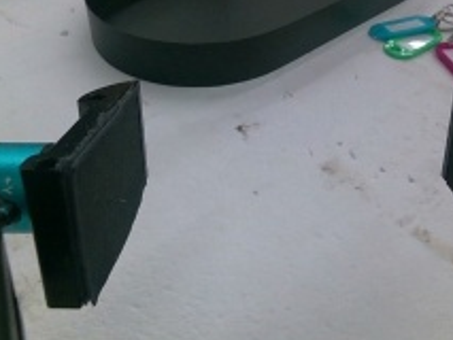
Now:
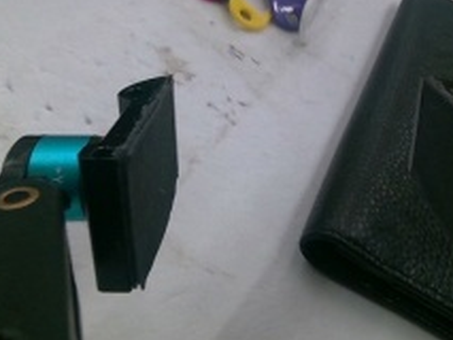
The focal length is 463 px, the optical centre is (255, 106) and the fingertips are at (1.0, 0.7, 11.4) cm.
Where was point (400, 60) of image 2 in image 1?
out of view
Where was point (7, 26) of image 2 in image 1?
[338, 114]
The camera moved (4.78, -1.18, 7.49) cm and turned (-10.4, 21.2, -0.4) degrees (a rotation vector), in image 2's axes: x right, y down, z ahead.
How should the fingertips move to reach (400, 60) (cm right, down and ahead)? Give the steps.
In image 1: out of view, so can't triangulate
Depth ≈ 21.4 cm
Right of the camera = (x − centre x) × depth / focal length = (400 − 255) × 21.4 / 463 = 6.7 cm
Down from the camera = (y − centre y) × depth / focal length = (60 − 106) × 21.4 / 463 = -2.1 cm
Offset = (right, down, depth) − fingertips = (6.7, -2.1, 21.4) − (1.0, 0.7, 11.4) = (5.7, -2.8, 10.0) cm
Would closing now pinch that exact spot? no
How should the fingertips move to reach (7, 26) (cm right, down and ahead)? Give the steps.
In image 1: (338, 114)
Lens distortion: small
With the camera's turn undone = (338, 114) rotated by (10.4, -21.2, 0.4) degrees = (164, 28)
Parallax in x = 164 − 7 = 157 px
Pixels from centre = 164 − 255 = -91 px
Depth = (focal length × move right − pixels from centre × move ahead) / parallax = (463 × 4.78 − (-91) × 7.49) / 157 = (2213.14 − (-681.59)) / 157 = 2894.73 / 157 = 18.4 cm
Right of the camera = (x − centre x) × depth / focal length = (7 − 255) × 18.4 / 463 = -9.9 cm
Down from the camera = (y − centre y) × depth / focal length = (26 − 106) × 18.4 / 463 = -3.2 cm
Offset = (right, down, depth) − fingertips = (-9.9, -3.2, 18.4) − (1.0, 0.7, 11.4) = (-10.9, -3.9, 7.0) cm
Would closing now pinch that exact spot? no
